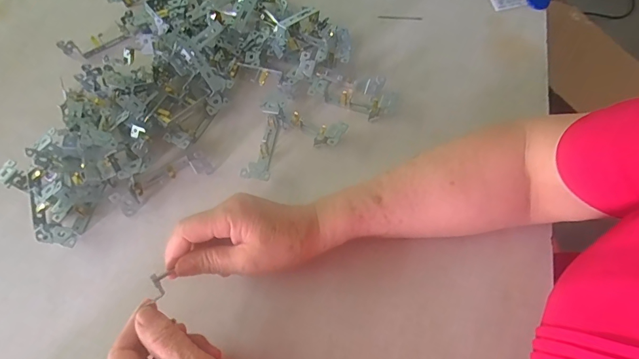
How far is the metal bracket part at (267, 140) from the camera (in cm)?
43.2
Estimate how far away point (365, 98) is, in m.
0.448
